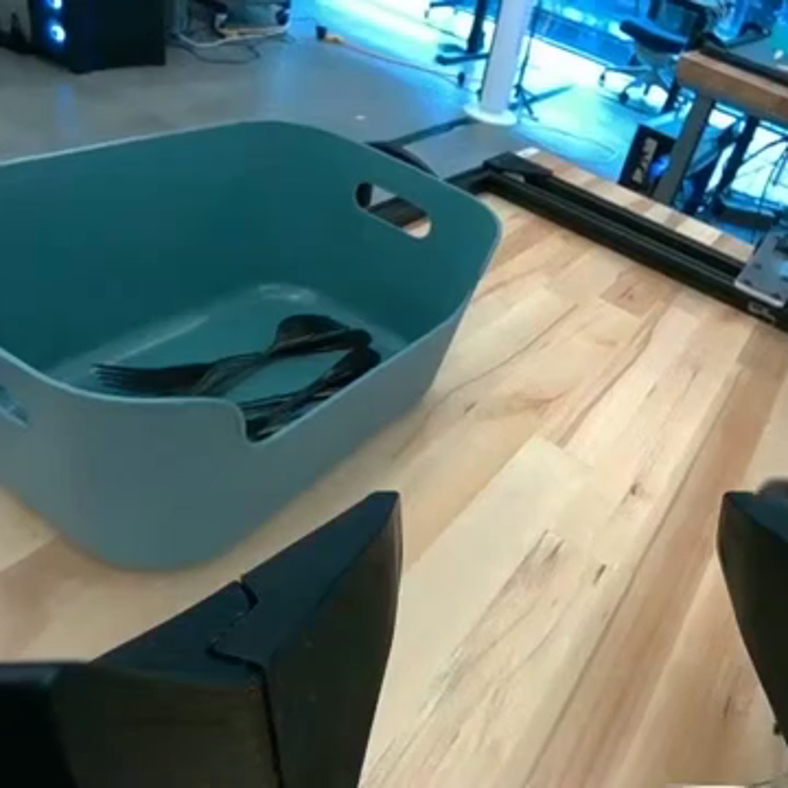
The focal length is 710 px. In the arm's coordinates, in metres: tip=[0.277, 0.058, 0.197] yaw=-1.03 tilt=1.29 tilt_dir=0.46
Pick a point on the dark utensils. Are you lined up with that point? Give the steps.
Dark utensils: at (239, 366)
Spot straight below the gripper: below the picture
Offset right in the picture: about -0.118 m
Offset up in the picture: about 0.279 m
Picture right, in the arm's axes = (cos(yaw), sin(yaw)) = (cos(-1.03), sin(-1.03)) = (0.515, -0.857)
Picture up, in the arm's axes = (-sin(yaw), cos(yaw)) = (0.857, 0.515)
Move = offset right * picture right + offset up * picture up = -0.118 * (0.515, -0.857) + 0.279 * (0.857, 0.515) = (0.178, 0.245) m
Target = tip + move = (0.277, 0.058) + (0.178, 0.245) = (0.455, 0.303) m
Length of the move = sqrt(0.178^2 + 0.245^2) = 0.303 m
Lined up (within 0.02 m)? 0.303 >= 0.02, so no
